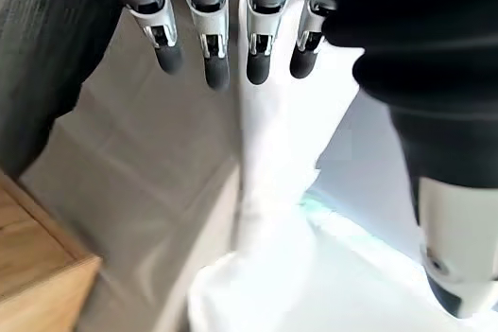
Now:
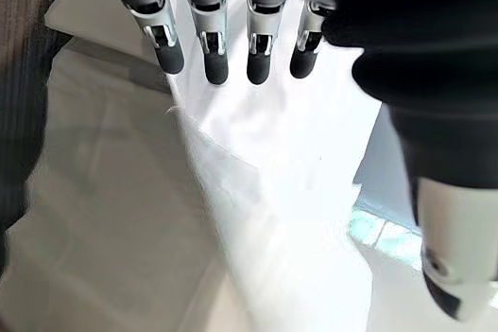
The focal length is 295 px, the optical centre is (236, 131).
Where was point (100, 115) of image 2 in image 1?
hidden
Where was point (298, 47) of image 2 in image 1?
on the gripper
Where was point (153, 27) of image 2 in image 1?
on the gripper
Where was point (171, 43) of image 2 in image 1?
on the gripper
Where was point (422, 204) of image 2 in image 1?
on the gripper
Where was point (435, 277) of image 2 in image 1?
on the gripper
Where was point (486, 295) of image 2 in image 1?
on the gripper
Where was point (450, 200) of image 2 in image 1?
on the gripper
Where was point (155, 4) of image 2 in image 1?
on the gripper
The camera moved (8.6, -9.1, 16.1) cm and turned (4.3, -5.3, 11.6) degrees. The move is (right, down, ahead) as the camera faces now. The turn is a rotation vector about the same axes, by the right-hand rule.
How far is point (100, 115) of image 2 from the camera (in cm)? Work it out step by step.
Same point in image 1: hidden, so can't triangulate
Estimated depth ≈ 41.6 cm
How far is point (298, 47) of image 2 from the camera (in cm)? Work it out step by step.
Same point in image 1: it moves with the camera, so can't triangulate
Estimated depth ≈ 15.4 cm
